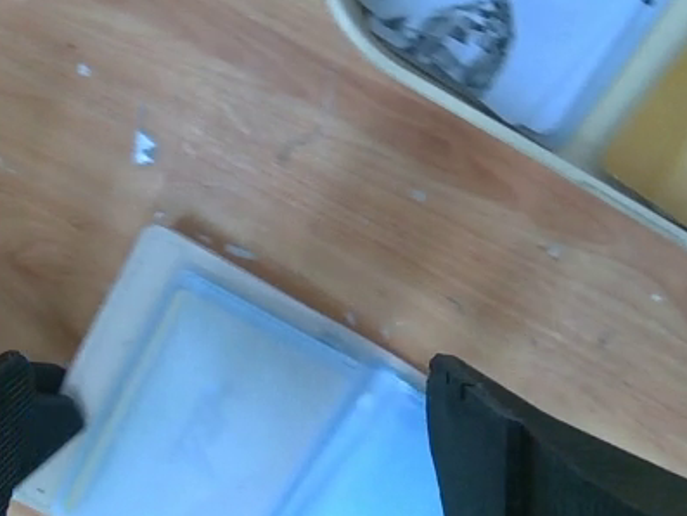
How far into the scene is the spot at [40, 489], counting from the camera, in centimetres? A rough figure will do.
Approx. 22 cm

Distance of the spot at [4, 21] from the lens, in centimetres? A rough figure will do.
Approx. 21 cm

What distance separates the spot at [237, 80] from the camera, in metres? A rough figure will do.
Approx. 0.21 m

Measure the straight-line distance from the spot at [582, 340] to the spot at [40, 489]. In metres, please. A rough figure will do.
Approx. 0.17 m

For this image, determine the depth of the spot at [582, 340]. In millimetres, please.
Approx. 215 mm

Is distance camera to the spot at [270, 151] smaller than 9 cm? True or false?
False

